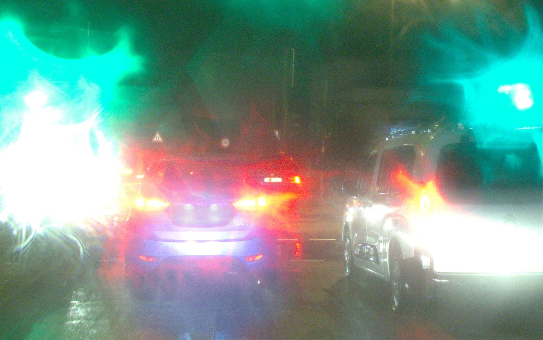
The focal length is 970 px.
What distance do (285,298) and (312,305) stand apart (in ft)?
0.96

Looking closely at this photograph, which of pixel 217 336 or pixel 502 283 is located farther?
pixel 217 336

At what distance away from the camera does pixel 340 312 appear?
10.1m

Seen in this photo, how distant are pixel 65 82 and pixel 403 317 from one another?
39.3ft

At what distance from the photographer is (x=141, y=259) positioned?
10.2 metres

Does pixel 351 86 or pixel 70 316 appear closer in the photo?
pixel 70 316

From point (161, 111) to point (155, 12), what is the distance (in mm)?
11456

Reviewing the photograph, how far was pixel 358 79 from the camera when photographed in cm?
6233

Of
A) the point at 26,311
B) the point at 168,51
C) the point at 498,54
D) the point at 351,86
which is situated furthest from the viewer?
the point at 351,86

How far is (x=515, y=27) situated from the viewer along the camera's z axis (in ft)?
55.0

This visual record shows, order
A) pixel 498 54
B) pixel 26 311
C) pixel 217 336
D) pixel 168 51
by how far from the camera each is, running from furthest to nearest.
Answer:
1. pixel 168 51
2. pixel 498 54
3. pixel 217 336
4. pixel 26 311

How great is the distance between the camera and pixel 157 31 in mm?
58185

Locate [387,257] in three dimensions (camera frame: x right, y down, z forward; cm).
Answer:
(124, 96, 1023)

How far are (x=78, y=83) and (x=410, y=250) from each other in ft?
29.8

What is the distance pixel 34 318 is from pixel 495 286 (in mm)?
4283

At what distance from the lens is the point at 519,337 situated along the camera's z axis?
8.29 m

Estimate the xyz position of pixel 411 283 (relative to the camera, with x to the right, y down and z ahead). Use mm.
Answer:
(1227, 1003, 8416)

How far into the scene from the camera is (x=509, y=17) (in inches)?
661

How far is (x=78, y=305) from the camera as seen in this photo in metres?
10.1

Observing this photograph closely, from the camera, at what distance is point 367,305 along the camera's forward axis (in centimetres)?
1022

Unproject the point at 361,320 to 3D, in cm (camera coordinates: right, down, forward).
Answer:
(81, 136, 862)

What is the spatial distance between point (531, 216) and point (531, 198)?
0.16 meters

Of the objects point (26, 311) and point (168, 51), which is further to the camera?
point (168, 51)
